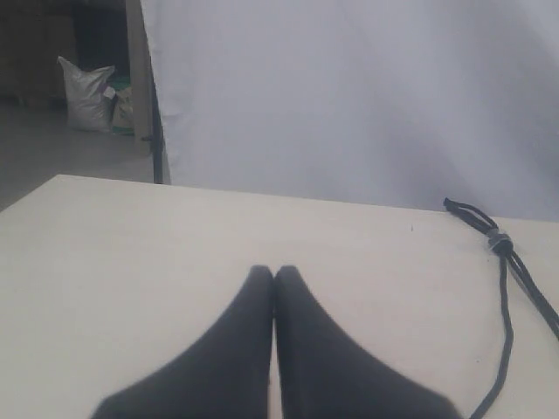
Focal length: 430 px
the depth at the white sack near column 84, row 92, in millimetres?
It's about 2856 mm away.

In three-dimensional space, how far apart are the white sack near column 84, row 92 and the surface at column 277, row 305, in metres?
3.115 m

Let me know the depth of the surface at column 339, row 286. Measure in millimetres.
That's 469 mm.

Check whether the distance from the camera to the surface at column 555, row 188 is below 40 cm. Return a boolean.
false

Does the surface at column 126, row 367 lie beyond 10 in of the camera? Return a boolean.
true

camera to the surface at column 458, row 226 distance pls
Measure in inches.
It's 25.0 in away.

